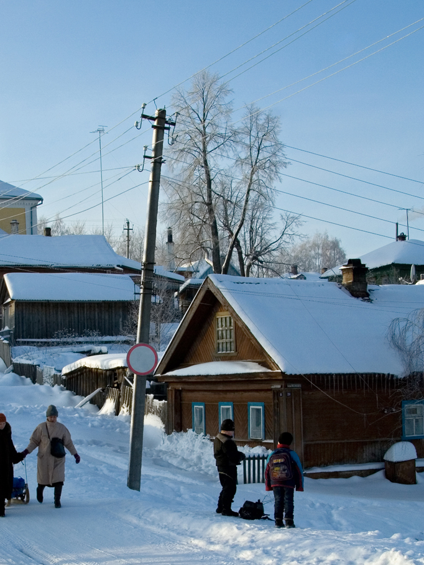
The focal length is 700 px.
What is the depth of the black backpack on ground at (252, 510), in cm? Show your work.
Edge pixels: (238, 510), (263, 510)
Physical size ≈ 36.7 cm
Size in the image = 263 - 238 = 25 px
Distance from the camera = focal length * physical size / size in the image = 700 * 36.7 / 25 = 1027.6 cm
